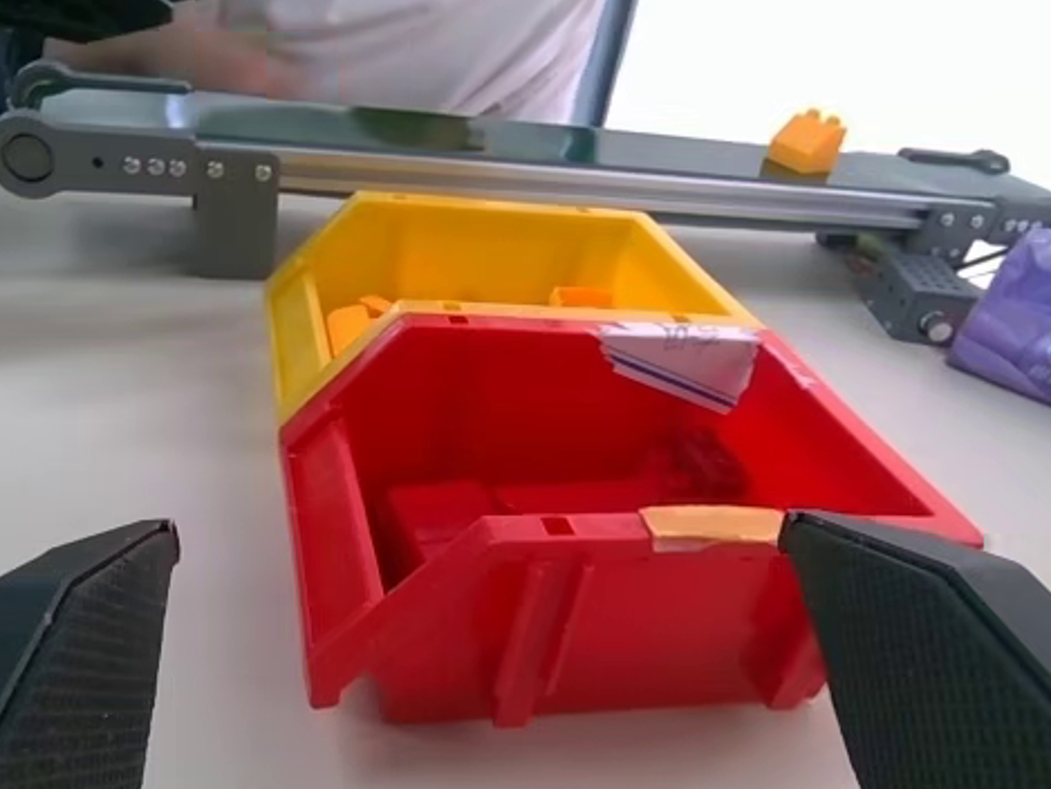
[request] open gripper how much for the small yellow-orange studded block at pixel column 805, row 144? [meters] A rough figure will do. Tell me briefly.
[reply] Best guess: 0.04 metres.
